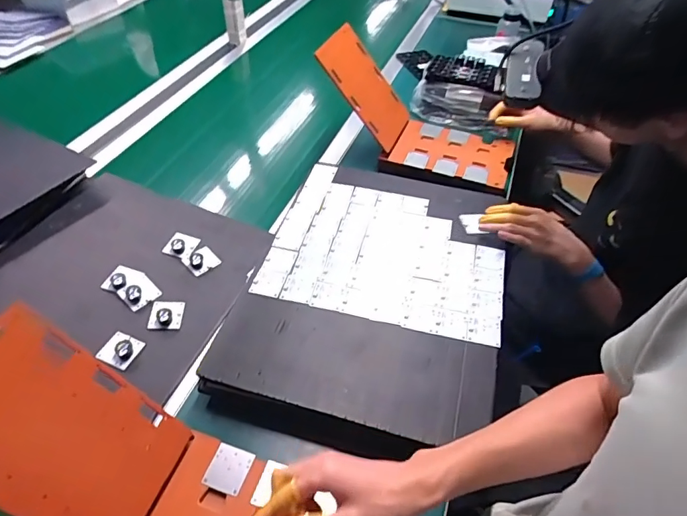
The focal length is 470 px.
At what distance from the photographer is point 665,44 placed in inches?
19.72

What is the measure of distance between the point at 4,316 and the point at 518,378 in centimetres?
82.9

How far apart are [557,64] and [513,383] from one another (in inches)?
23.31

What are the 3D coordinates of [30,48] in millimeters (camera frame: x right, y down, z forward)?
(-817, -548, 1239)

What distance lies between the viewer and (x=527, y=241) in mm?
722

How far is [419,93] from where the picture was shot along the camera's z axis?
40.74 inches

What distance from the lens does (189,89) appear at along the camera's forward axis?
1417 mm

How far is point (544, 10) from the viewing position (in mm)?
1331

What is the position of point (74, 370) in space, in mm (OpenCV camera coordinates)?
(-263, 110, 464)

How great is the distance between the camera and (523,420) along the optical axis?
0.463 meters

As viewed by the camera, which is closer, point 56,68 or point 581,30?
point 581,30

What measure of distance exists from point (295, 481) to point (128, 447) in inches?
7.70

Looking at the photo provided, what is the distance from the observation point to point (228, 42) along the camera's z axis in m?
1.340

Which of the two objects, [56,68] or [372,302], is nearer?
[372,302]

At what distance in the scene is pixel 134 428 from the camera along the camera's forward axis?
1.635ft

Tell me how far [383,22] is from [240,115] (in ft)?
2.070

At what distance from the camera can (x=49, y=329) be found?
459mm

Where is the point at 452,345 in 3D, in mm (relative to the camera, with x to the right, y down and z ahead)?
(142, 115, 620)

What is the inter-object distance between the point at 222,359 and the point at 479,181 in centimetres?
56.2

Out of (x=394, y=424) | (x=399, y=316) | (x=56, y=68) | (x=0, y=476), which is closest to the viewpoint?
(x=0, y=476)

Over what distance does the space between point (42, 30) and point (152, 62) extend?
0.784 meters

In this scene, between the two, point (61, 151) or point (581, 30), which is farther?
point (61, 151)

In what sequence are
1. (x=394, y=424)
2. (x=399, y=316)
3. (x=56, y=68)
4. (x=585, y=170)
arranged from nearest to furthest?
(x=394, y=424)
(x=399, y=316)
(x=585, y=170)
(x=56, y=68)
